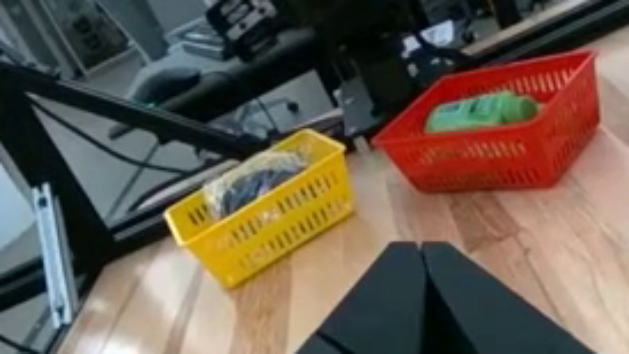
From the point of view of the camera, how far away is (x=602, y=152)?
0.52 m

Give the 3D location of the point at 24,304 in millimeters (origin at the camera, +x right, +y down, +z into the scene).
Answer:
(-313, 137, 824)

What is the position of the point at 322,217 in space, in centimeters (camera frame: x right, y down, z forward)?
(0.8, 3.2, 61.4)

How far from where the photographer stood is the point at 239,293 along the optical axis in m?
0.60

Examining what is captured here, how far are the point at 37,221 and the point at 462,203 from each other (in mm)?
433

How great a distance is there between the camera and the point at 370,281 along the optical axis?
0.294ft

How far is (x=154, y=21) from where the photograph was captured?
3.13m

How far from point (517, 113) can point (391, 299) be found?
498 millimetres

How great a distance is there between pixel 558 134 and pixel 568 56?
0.07m

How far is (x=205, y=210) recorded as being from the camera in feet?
2.22

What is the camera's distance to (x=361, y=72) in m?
0.75

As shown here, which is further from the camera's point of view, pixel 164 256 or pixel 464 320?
pixel 164 256

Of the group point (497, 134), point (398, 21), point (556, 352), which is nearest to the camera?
point (556, 352)

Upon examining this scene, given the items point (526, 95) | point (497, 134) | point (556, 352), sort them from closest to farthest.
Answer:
1. point (556, 352)
2. point (497, 134)
3. point (526, 95)

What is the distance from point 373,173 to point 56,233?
0.32 metres

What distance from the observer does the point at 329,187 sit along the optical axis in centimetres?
60.7

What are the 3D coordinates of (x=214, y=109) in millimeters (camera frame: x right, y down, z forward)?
(-145, -100, 1095)

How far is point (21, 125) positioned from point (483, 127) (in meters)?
0.47

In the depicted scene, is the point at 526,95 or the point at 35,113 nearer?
the point at 526,95

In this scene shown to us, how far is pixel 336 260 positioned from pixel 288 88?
1.853ft

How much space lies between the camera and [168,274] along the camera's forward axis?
0.70m

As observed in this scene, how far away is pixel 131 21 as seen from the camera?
3.06 meters

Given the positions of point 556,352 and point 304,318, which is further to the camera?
point 304,318
